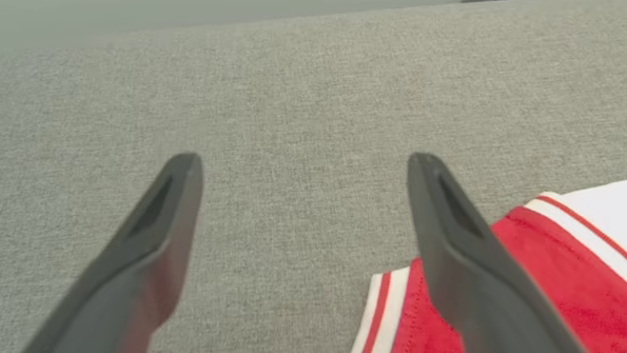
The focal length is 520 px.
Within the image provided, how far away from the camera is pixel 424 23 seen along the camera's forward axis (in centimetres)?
36.8

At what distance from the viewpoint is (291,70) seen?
328mm

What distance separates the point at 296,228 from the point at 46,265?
0.12m

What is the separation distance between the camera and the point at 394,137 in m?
0.29

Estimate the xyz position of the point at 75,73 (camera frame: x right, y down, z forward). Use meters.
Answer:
(-0.161, -0.070, 0.335)

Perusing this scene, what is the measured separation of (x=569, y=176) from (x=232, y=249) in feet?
0.57

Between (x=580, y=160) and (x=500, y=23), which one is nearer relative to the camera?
(x=580, y=160)

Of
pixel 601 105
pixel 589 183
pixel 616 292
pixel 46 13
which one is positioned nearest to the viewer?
pixel 616 292

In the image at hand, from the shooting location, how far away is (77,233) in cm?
25.5

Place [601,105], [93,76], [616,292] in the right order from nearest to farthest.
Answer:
[616,292], [601,105], [93,76]

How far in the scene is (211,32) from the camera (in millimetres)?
365

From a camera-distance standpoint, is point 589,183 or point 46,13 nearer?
point 589,183

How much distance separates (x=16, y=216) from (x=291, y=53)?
191mm

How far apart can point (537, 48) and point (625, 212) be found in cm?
13.4

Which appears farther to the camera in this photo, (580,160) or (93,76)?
(93,76)

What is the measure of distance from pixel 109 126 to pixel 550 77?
0.27 meters

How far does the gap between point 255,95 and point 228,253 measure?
0.11m

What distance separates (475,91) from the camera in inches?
12.13

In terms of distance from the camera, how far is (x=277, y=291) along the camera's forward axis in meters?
0.23

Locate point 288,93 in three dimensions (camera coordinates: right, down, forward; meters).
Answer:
(-0.016, -0.051, 0.312)

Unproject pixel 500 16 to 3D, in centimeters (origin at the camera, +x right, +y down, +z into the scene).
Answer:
(13.5, -11.6, 37.2)

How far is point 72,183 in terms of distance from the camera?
274 millimetres

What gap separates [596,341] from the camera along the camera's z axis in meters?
0.21
